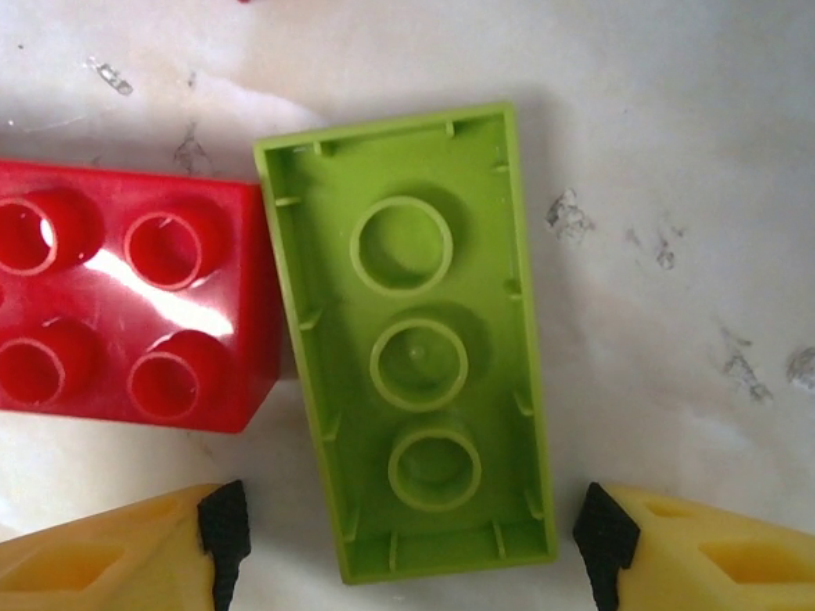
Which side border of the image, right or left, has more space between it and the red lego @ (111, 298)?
right
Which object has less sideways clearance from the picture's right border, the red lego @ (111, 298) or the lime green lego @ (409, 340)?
the lime green lego
